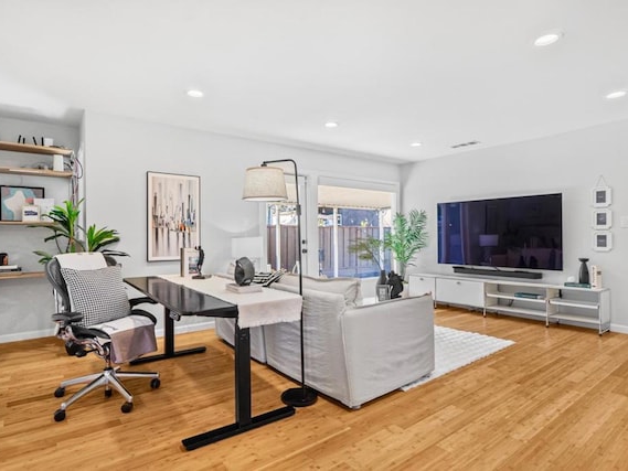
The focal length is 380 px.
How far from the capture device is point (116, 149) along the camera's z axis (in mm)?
4087

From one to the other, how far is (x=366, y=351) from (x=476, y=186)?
433 centimetres

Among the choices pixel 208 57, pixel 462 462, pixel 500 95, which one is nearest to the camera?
pixel 462 462

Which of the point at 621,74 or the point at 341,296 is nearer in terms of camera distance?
the point at 341,296

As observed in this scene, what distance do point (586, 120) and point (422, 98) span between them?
7.43ft

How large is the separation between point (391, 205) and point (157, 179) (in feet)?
14.0

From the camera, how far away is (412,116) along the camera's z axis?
4254 millimetres

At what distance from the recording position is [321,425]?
90.8 inches

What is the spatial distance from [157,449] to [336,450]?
3.17 ft

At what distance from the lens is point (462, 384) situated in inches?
116

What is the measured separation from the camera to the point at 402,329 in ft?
9.11

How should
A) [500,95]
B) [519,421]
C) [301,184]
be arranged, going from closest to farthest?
1. [519,421]
2. [500,95]
3. [301,184]

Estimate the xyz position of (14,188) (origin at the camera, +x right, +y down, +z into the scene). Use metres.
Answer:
(-3.29, -0.52, 4.10)

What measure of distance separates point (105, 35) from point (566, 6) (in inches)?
111

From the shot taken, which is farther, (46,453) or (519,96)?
(519,96)

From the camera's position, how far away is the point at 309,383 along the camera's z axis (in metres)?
2.76

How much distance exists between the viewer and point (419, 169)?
6764 millimetres

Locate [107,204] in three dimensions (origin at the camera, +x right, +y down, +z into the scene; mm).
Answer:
(-2212, -332, 4019)

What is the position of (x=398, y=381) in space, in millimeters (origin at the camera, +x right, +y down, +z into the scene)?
(611, 1051, 2775)

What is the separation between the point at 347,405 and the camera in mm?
2492

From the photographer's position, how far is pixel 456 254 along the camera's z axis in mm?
6037

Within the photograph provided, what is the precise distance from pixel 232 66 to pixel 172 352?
259 centimetres

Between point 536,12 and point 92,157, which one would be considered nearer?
point 536,12
